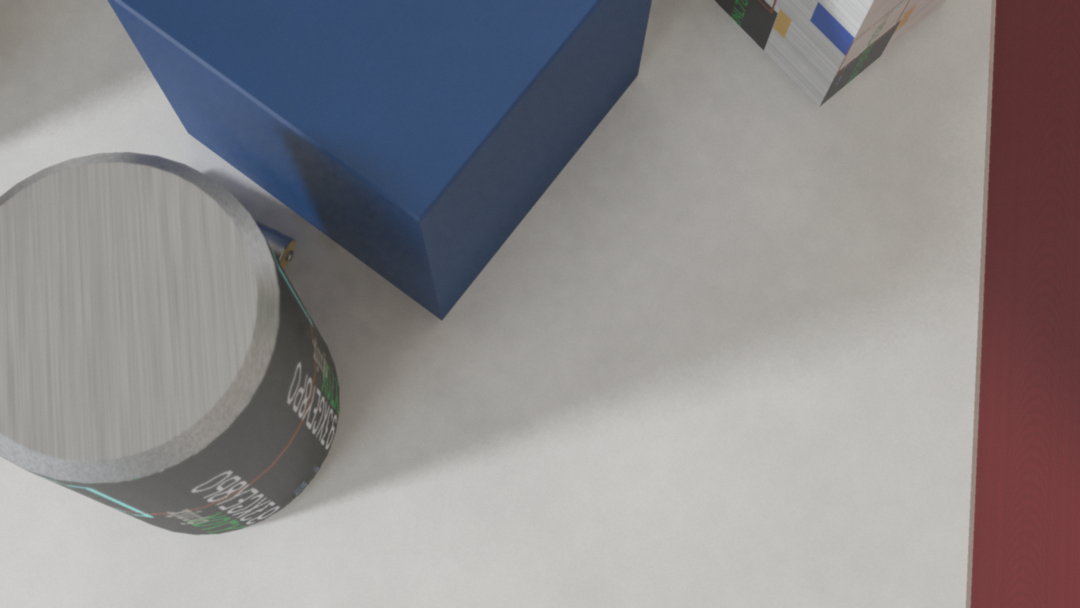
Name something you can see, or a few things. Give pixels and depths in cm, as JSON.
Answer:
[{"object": "can", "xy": [156, 347], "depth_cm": 29.1}]

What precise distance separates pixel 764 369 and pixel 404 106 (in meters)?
0.141

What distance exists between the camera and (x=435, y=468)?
0.396 meters

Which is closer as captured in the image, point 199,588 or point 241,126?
point 241,126

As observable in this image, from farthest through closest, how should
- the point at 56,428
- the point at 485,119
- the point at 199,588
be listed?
the point at 199,588 > the point at 485,119 > the point at 56,428

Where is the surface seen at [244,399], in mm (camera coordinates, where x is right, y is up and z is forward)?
(-63, -20, 292)

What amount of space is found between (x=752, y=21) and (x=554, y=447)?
14.5cm

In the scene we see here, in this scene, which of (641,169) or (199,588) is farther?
(641,169)

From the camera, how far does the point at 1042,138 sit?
92.4cm

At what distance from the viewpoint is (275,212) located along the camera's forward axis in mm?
416

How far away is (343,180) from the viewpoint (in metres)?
0.335

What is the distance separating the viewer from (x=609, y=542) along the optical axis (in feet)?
1.282

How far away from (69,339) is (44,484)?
118 millimetres

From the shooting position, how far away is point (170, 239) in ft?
0.977

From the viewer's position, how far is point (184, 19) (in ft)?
1.093

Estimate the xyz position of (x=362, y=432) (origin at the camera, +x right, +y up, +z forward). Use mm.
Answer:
(-51, -37, 398)

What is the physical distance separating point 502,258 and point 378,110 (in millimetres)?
95

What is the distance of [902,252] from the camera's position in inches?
16.33
